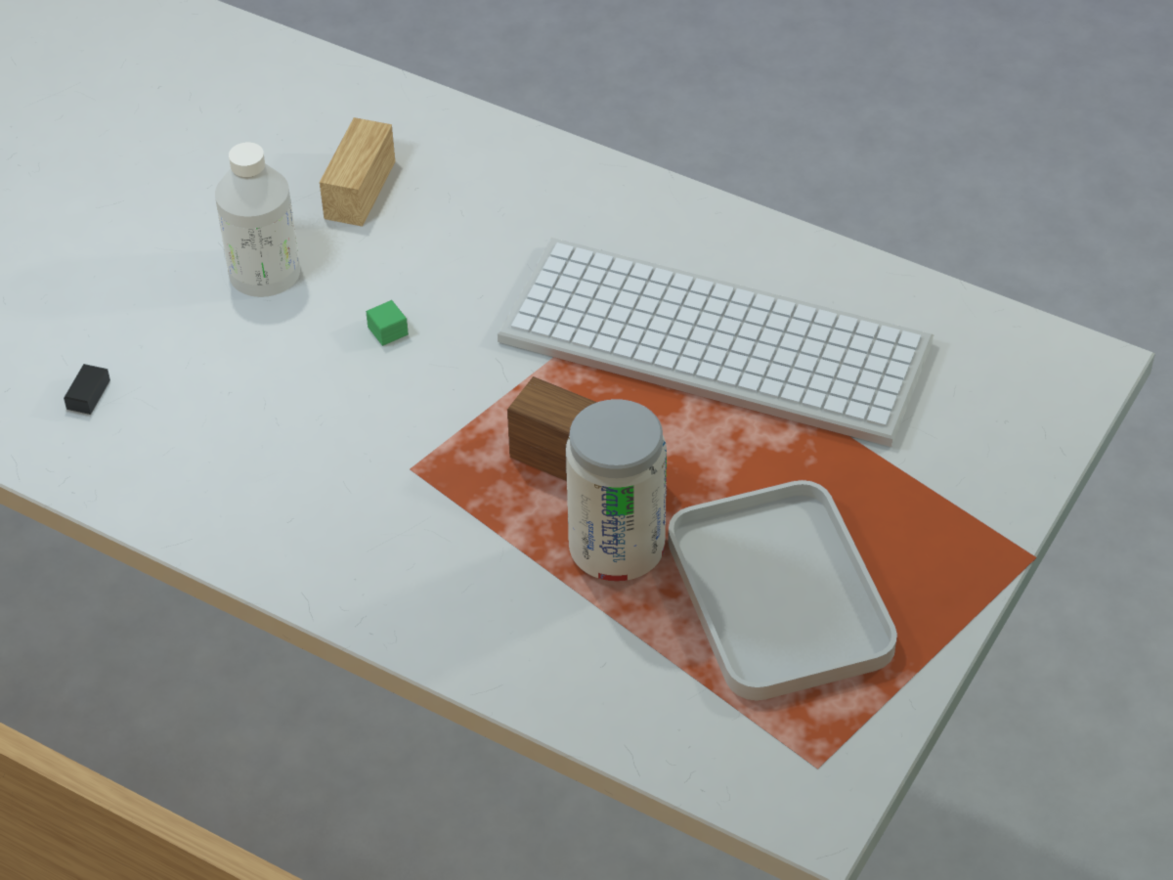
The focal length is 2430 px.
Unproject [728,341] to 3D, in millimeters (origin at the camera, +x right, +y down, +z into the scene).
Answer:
(123, -85, 2108)

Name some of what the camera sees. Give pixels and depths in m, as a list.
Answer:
- bottle (257, 224): 2.110 m

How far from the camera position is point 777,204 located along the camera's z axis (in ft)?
11.117

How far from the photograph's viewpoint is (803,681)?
187.3 cm

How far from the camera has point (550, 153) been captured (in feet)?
7.542

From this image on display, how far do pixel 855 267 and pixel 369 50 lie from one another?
159.7 centimetres

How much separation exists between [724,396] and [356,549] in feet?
1.128

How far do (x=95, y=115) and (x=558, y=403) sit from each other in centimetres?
63.2

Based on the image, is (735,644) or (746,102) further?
(746,102)

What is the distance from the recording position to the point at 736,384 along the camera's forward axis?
2079mm

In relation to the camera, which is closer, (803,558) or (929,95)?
(803,558)

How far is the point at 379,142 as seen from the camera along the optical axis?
2.243 meters

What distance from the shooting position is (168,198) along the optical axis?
2264 mm

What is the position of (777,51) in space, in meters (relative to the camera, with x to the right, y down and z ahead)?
(0.284, -0.577, 3.609)

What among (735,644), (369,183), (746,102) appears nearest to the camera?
(735,644)

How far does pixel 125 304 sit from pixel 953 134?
5.385 feet

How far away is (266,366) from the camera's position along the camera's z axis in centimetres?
212.0

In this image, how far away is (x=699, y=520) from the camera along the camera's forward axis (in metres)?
1.992
